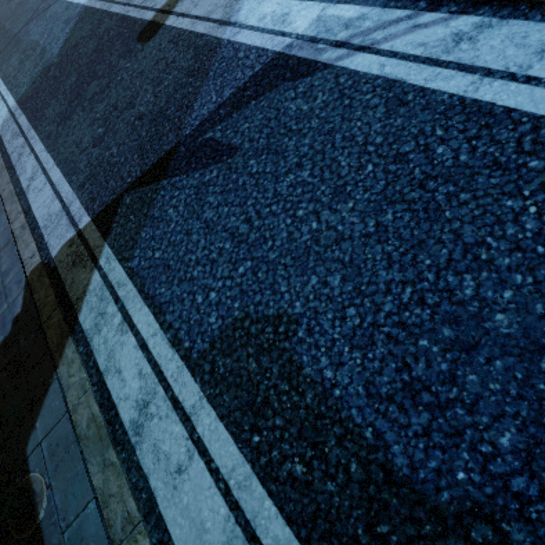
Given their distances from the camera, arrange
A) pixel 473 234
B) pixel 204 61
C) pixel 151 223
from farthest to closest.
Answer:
pixel 204 61
pixel 151 223
pixel 473 234

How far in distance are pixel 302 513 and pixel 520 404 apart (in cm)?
125

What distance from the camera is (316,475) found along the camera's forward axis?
2614 millimetres

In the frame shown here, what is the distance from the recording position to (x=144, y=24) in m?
6.95

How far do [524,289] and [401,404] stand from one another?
874 millimetres

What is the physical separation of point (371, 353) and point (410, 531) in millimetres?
868

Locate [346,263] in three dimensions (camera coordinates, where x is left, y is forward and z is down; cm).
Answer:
(-48, 307, -7)

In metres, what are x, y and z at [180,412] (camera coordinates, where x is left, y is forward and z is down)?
(0.68, 3.25, 1.00)

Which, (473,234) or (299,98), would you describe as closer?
(473,234)

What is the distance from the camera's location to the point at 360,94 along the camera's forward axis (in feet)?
12.0

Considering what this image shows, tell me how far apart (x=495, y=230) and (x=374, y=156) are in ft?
3.39

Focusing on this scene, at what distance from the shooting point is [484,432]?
231cm

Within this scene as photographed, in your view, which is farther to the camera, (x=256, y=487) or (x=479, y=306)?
(x=256, y=487)

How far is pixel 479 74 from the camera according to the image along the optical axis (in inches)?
124

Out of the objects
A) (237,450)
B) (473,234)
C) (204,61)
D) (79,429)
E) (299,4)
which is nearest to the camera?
(473,234)

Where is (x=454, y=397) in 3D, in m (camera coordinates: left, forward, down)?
(-0.90, 2.43, 0.62)

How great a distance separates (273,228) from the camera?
3.53 metres

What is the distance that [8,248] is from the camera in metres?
5.84

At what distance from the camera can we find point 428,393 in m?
2.50

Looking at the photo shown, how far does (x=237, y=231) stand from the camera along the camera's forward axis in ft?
12.2

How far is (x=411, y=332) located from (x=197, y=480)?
65.0 inches

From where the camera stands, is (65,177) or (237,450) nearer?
(237,450)

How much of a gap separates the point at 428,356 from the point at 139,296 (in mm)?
2547
